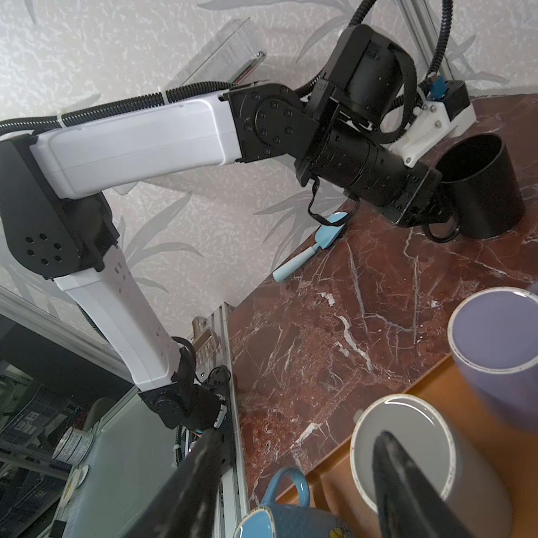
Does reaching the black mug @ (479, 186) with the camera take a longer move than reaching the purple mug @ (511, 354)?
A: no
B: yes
B
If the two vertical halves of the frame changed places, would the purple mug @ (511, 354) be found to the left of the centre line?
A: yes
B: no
A
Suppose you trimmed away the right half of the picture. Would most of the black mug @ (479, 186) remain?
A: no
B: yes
A
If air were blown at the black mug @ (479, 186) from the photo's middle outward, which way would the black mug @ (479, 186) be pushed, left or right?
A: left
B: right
B
